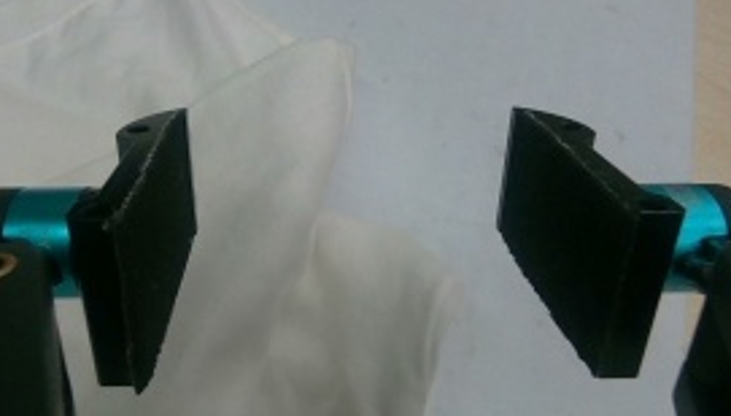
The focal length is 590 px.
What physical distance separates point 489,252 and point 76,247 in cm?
12.9

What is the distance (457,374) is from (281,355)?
0.151ft

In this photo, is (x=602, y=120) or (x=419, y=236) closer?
(x=419, y=236)

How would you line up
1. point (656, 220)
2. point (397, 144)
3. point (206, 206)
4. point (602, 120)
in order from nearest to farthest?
point (656, 220)
point (206, 206)
point (397, 144)
point (602, 120)

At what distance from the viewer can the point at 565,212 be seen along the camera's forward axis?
0.095 metres

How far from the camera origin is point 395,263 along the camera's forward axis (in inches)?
6.70

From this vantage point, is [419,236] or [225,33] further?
[225,33]

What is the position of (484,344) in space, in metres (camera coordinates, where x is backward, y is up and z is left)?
(-0.164, -0.037, -0.031)

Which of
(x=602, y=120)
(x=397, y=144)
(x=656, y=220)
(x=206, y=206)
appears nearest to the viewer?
(x=656, y=220)

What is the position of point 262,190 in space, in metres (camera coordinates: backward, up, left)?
(-0.172, 0.005, 0.031)

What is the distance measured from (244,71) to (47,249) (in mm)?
131

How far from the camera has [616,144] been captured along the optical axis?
210mm

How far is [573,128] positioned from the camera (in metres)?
0.103

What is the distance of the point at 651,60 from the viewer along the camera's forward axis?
0.235 metres

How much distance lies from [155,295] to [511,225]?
2.56 inches

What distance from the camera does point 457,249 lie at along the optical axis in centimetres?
17.7

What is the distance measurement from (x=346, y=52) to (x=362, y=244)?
7.5 cm

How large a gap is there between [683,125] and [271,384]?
0.566 feet

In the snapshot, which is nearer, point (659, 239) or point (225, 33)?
point (659, 239)

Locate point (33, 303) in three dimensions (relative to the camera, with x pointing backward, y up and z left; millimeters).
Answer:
(-61, -11, 36)

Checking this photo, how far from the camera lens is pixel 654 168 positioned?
0.208 metres

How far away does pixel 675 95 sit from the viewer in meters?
0.228

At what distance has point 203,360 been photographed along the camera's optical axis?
0.471 feet
